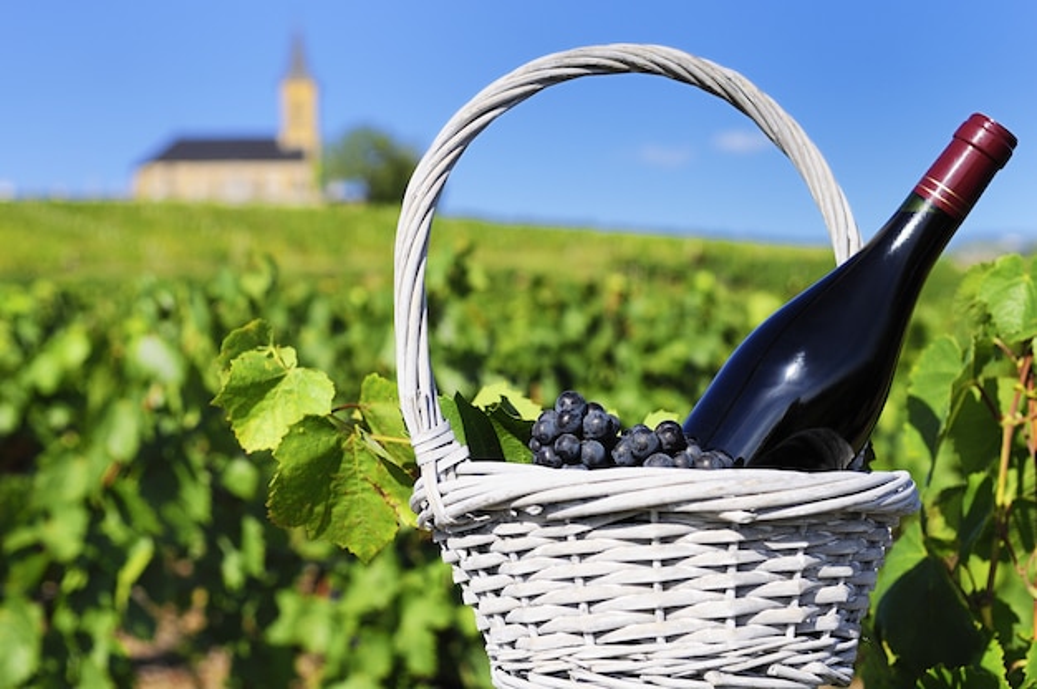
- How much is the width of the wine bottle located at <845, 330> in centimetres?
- 6.8 centimeters
